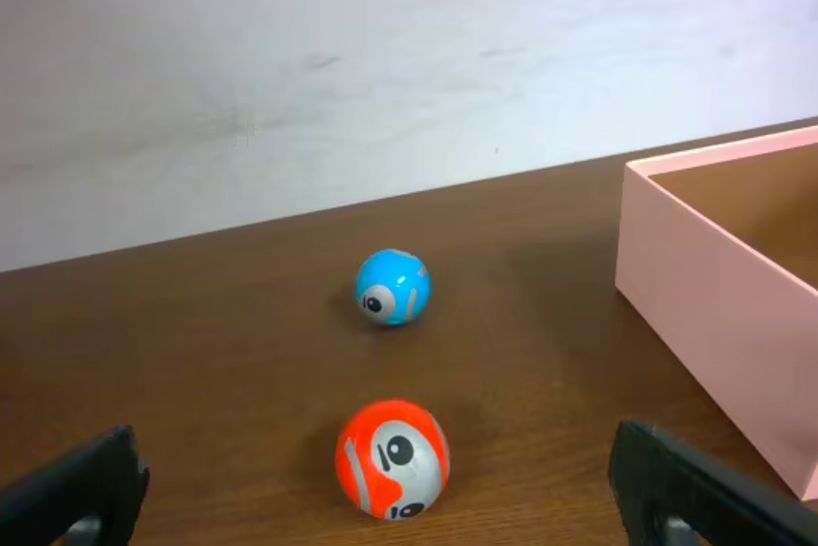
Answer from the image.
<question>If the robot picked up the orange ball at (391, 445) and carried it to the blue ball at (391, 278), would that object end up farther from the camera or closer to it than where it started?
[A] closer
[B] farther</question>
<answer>B</answer>
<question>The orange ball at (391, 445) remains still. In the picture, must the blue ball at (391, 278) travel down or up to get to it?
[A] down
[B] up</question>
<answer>A</answer>
